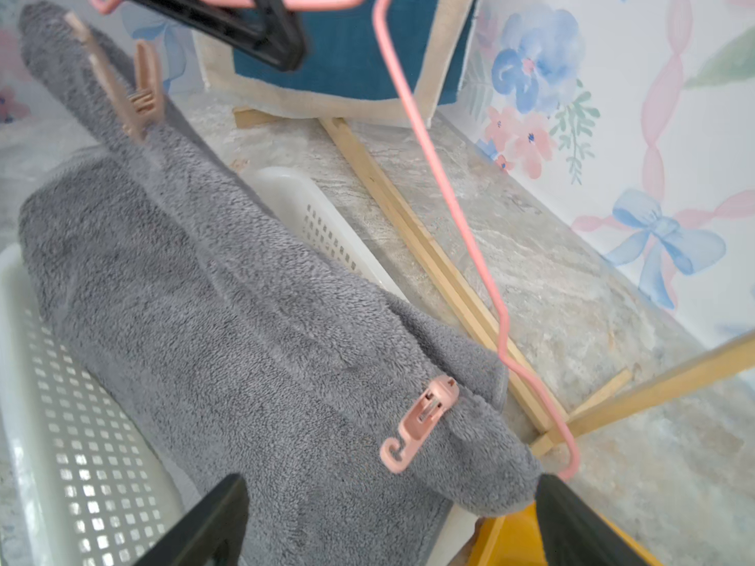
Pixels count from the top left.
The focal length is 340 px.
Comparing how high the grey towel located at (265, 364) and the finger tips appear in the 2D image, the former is higher.
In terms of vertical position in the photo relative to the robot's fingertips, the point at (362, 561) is further down.
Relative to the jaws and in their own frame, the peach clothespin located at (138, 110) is 6 in to the left, 3 in up and 6 in forward.
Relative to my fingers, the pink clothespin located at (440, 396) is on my right.
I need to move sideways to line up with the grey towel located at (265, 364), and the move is 4 in to the left.
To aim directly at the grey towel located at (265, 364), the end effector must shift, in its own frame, down.
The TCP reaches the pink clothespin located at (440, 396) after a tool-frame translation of 1 in to the right, 1 in down and 3 in forward.
